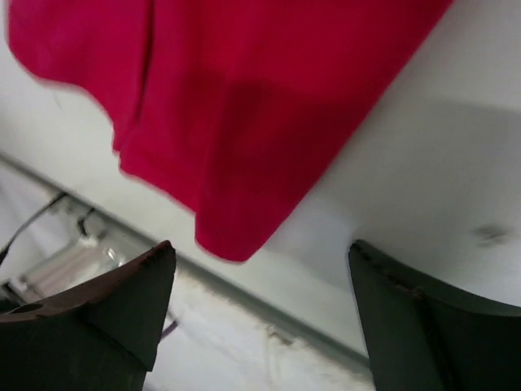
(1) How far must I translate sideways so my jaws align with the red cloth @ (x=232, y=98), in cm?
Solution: Left: 1.0 cm
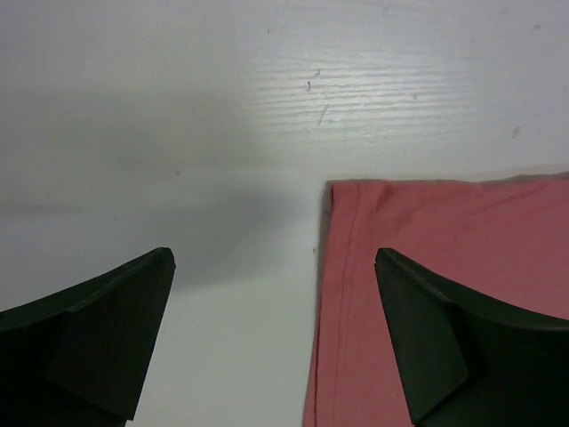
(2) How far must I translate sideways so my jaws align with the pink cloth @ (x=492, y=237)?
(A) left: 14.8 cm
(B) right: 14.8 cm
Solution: B
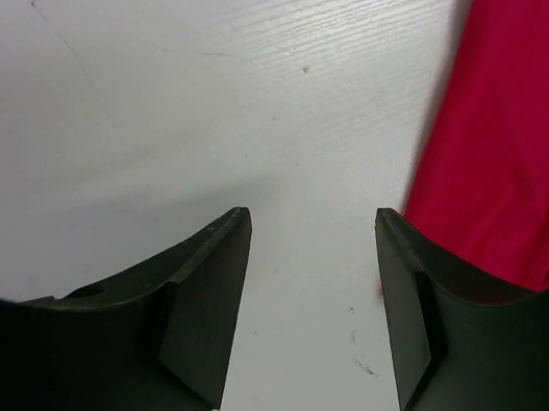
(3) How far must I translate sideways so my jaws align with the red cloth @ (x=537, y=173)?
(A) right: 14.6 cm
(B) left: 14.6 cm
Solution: A
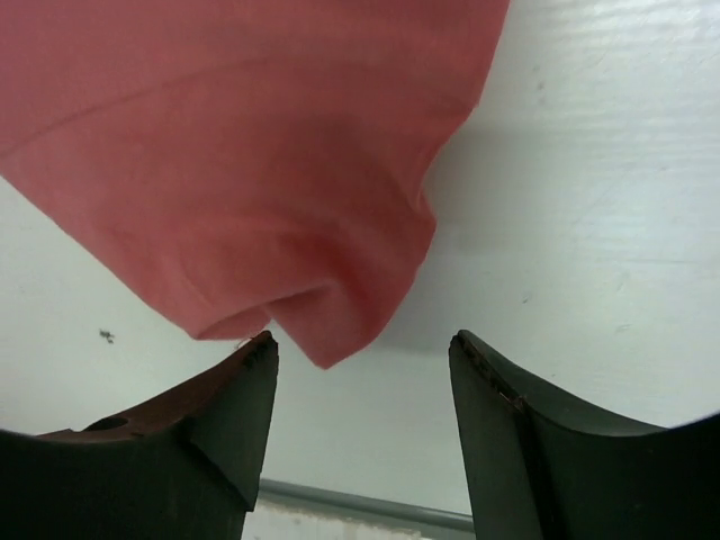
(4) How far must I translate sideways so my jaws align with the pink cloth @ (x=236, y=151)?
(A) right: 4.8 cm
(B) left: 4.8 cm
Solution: B
